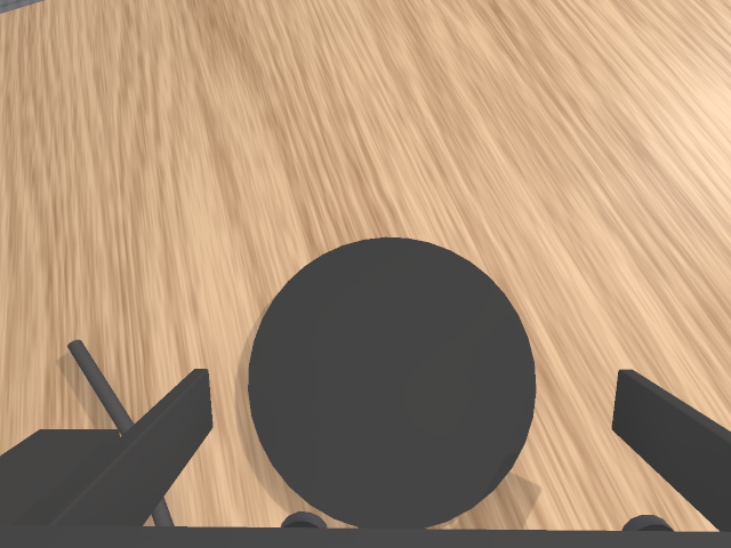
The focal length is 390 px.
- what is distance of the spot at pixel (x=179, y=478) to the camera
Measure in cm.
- The depth is 12.2 centimetres.
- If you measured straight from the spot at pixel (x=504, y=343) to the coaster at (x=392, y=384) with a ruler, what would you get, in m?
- I get 0.039 metres.
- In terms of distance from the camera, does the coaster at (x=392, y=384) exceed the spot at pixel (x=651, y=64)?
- No
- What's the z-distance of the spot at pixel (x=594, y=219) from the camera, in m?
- Depth: 0.143 metres.
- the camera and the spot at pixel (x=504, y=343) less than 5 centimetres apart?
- No
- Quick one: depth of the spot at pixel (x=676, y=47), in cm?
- Roughly 17.0 centimetres from the viewpoint.
